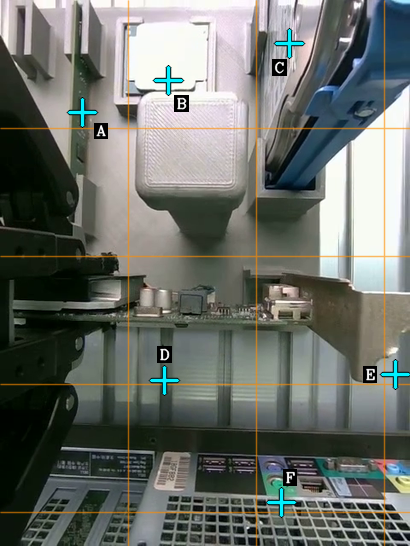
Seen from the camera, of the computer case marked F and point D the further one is point D.
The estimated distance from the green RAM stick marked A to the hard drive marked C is 5.6 inches.
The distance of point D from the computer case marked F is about 3.9 inches.
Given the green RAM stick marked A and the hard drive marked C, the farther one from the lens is the green RAM stick.
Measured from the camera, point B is 8.3 inches away.
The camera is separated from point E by 8.7 inches.
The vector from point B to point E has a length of 9.5 inches.
